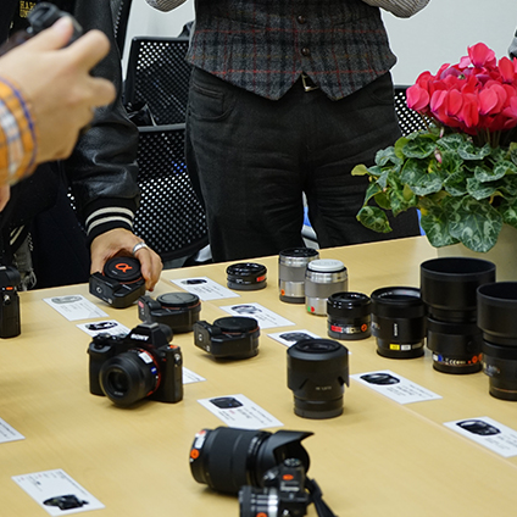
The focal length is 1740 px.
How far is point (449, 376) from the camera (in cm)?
199.1
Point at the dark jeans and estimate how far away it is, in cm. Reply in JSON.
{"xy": [285, 164], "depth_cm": 276.3}
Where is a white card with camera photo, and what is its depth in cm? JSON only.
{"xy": [496, 437], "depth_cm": 180.4}
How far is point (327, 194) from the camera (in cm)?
279.9
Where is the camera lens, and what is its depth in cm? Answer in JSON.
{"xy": [242, 456], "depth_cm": 166.6}
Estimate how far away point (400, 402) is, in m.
1.902
